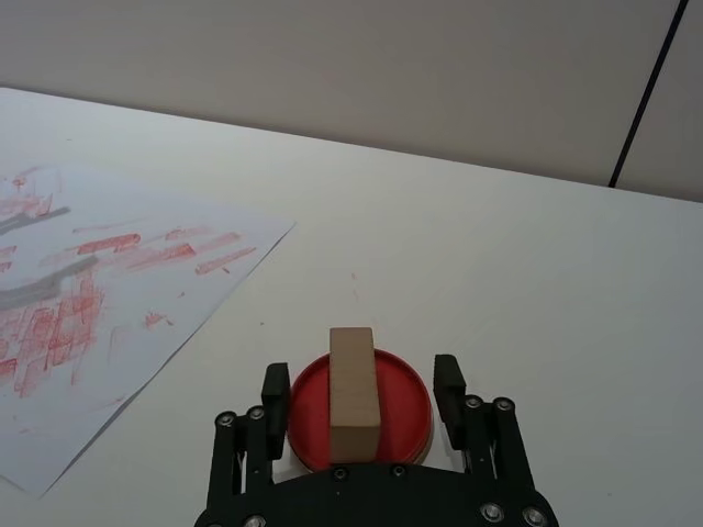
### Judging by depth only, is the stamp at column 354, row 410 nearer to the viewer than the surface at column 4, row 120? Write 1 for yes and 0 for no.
1

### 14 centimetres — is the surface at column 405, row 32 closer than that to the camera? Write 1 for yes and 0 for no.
0

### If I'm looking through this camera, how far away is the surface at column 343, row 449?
around 14.7 centimetres

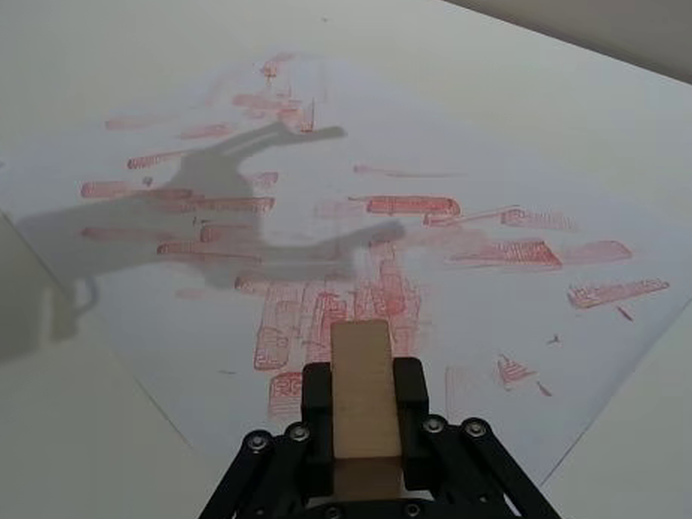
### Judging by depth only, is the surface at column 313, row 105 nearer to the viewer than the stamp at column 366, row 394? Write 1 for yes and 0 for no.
0

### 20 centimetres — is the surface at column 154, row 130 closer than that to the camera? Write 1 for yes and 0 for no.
0

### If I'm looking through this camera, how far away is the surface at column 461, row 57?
around 36.1 centimetres

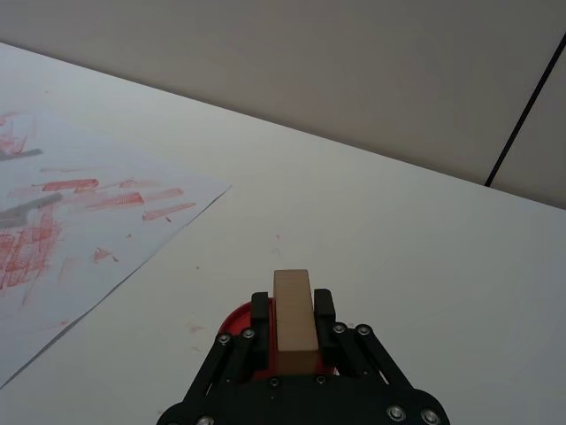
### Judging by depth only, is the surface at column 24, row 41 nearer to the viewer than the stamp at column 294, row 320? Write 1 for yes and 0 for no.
0

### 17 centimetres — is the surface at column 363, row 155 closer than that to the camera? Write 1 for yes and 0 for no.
0

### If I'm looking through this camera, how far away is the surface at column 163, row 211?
around 26.8 centimetres

